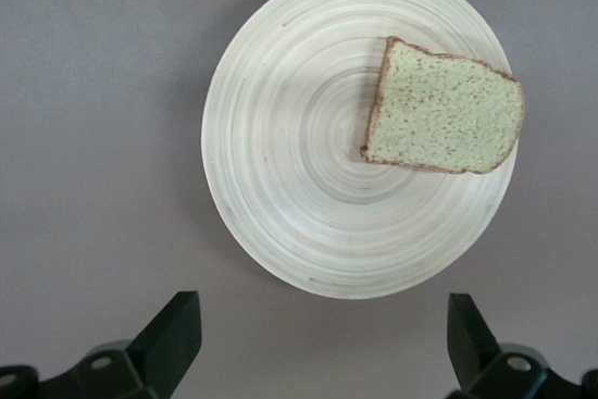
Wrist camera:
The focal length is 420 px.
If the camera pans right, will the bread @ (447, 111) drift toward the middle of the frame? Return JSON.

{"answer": "yes"}

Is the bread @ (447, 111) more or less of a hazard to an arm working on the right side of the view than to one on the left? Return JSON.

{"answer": "more"}

